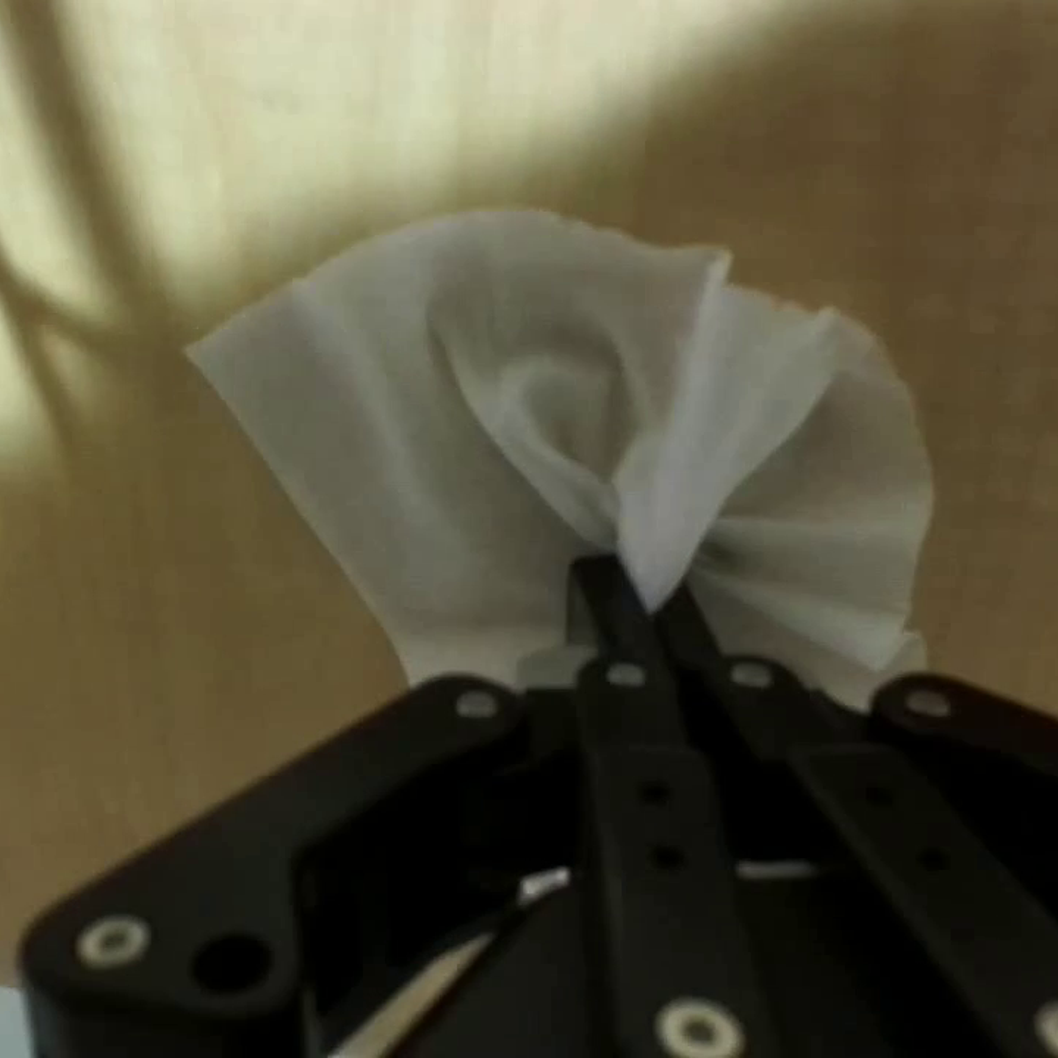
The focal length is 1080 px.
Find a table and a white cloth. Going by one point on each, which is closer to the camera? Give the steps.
Table: at (80, 619), depth ≈ 20.1 cm
White cloth: at (378, 443), depth ≈ 16.9 cm
Compare the depths: 16.9 < 20.1
Closer to the camera: white cloth
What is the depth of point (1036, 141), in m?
0.129
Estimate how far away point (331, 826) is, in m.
0.099
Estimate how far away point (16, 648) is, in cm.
20.9
